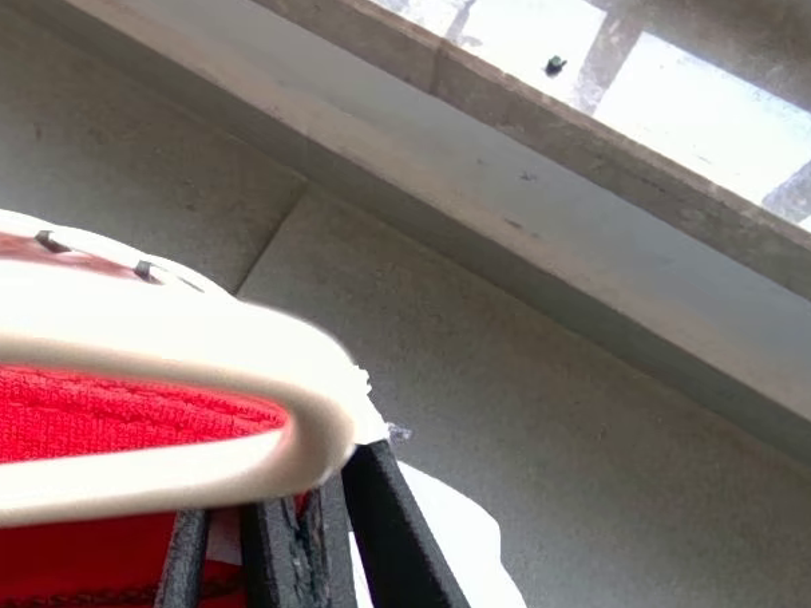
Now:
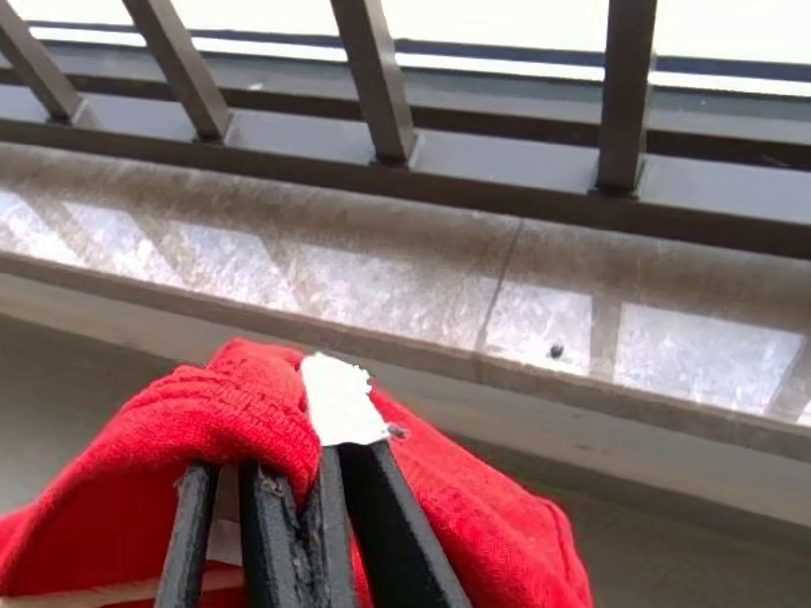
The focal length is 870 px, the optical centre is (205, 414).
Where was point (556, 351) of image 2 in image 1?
[554, 65]
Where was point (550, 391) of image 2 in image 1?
[523, 125]
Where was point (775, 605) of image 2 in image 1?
[648, 448]
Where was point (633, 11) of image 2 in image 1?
out of view
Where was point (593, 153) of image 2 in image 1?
out of view
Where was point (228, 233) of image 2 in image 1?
out of view
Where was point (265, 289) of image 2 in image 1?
out of view
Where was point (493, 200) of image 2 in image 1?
out of view
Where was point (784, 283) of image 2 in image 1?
out of view
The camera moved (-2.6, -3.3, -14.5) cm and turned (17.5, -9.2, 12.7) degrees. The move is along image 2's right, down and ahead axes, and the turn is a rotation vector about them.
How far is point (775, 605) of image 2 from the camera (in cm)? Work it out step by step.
In image 1: (648, 448)
Lens distortion: too large to triangulate
Depth: about 66.4 cm
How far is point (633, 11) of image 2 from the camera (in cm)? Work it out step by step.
In image 1: out of view, so can't triangulate
Depth: about 35.4 cm
